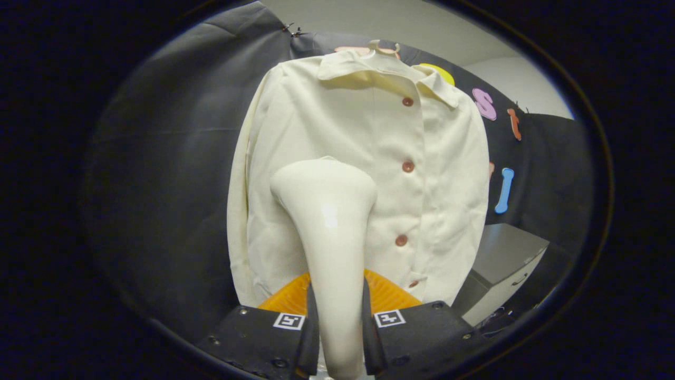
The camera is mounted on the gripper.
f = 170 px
1. Depth to the spot at 417,129, please. Report lengths in metres.
0.187 meters.
2. In this image, which is closer: the spot at 368,319 or the spot at 412,216?
The spot at 368,319.
3. What's the range from the camera to the spot at 363,116 in metres?
0.188 meters.
